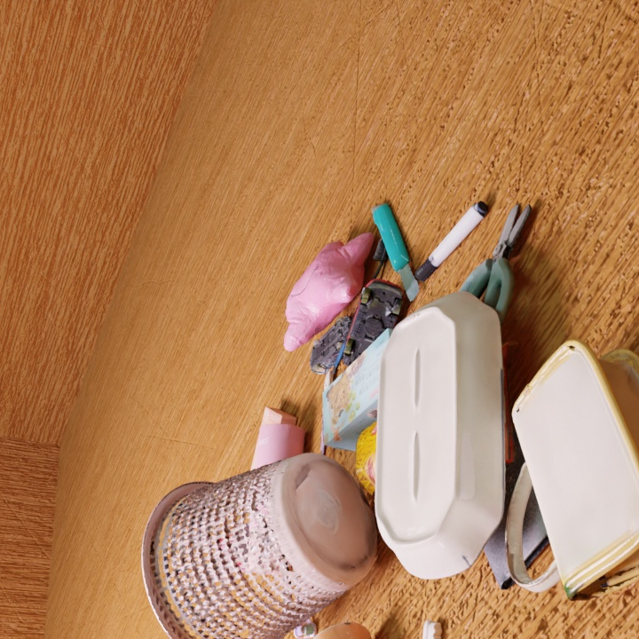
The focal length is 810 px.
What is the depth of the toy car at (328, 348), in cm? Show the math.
Edge pixels: (339, 317), (320, 374)
Actual size ≈ 8.1 cm
Apparent size = √((339 - 320)² + (374 - 317)²) = 60 px
Depth = focal length · actual size / apparent size = 810 · 8.1 / 60 = 109.3 cm
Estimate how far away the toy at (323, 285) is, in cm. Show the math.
Edge pixels: (373, 234), (283, 343)
Actual size ≈ 19.5 cm
Apparent size = √((373 - 283)² + (343 - 234)²) = 141 px
Depth = focal length · actual size / apparent size = 810 · 19.5 / 141 = 112.0 cm
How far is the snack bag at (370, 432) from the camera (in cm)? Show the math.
Edge pixels: (355, 476), (506, 384)
Actual size ≈ 17.3 cm
Apparent size = √((506 - 355)² + (476 - 384)²) = 177 px
Depth = focal length · actual size / apparent size = 810 · 17.3 / 177 = 79.2 cm
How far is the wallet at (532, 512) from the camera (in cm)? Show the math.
Edge pixels: (512, 432), (500, 588)
Actual size ≈ 13.5 cm
Apparent size = √((512 - 500)² + (588 - 432)²) = 156 px
Depth = focal length · actual size / apparent size = 810 · 13.5 / 156 = 70.1 cm
